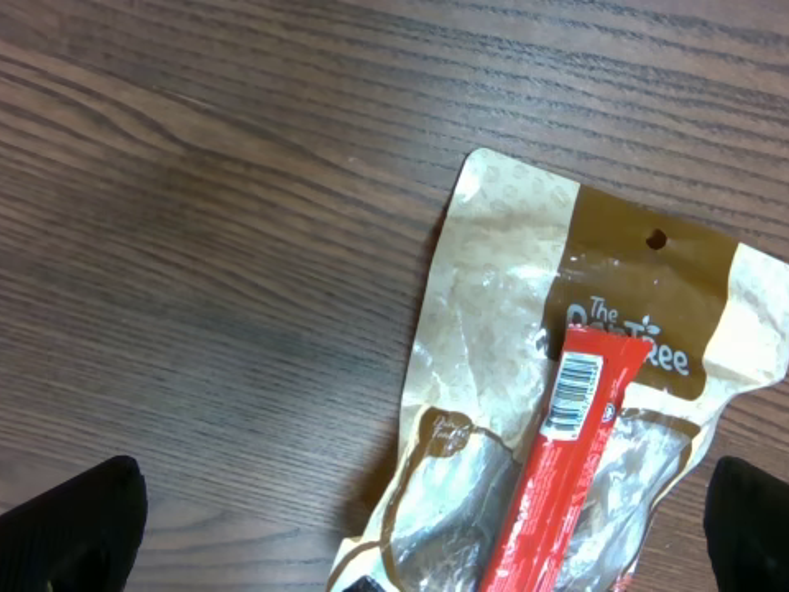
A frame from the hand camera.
To line up with the gripper, should the brown-and-white snack pouch at [556, 255] travel right or left across the picture?
Answer:
left
What 3D move in camera directions (left/right, up/down, forward/back) takes the brown-and-white snack pouch at [556, 255] to the position of the red stick-shaped packet at [604, 356]?
Answer:
1.5cm to the right, 3.6cm down and 0.9cm back
